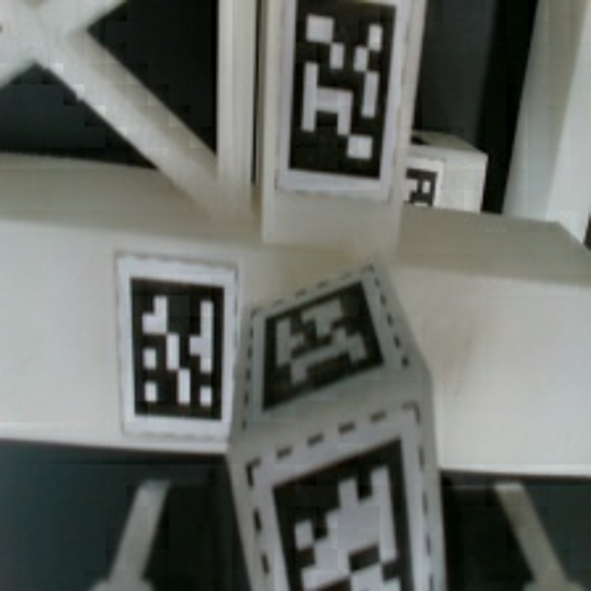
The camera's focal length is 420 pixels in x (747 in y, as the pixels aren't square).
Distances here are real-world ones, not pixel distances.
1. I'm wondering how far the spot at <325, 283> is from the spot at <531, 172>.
The estimated distance from the spot at <325, 283> to the spot at <531, 172> is 13.7 cm.
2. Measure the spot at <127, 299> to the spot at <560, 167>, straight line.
From the spot at <127, 299> to the spot at <560, 167> it is 16.6 cm.
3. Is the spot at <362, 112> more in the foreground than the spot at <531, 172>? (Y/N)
Y
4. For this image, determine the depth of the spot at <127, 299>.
The spot at <127, 299> sits 9.3 cm from the camera.
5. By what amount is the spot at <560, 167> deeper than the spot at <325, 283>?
In this image, the spot at <560, 167> is behind the spot at <325, 283> by roughly 8.4 cm.
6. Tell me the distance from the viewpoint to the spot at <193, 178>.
From the lens, the spot at <193, 178> is about 9.6 cm away.
